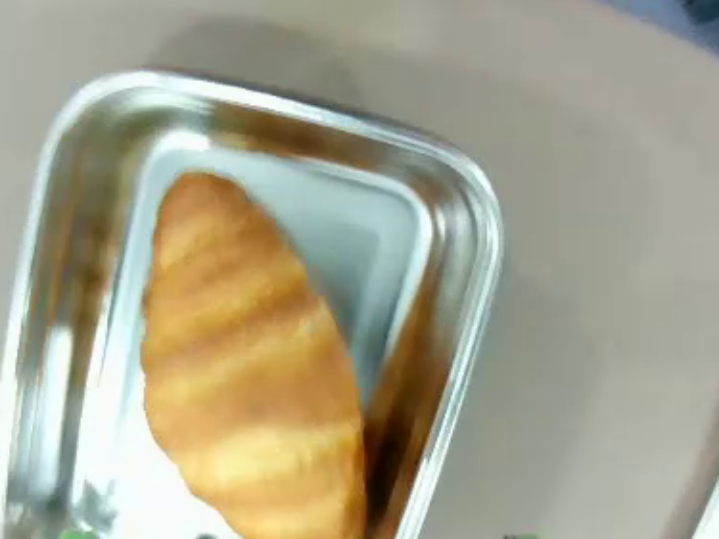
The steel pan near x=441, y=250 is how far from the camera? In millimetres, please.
~225 mm
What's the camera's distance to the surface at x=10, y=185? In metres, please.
~0.226 m
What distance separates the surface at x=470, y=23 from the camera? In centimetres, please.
~22.7 cm
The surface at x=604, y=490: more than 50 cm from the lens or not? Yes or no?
no
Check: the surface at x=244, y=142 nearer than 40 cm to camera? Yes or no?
yes
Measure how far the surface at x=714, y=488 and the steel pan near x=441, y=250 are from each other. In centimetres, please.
~16.0 cm
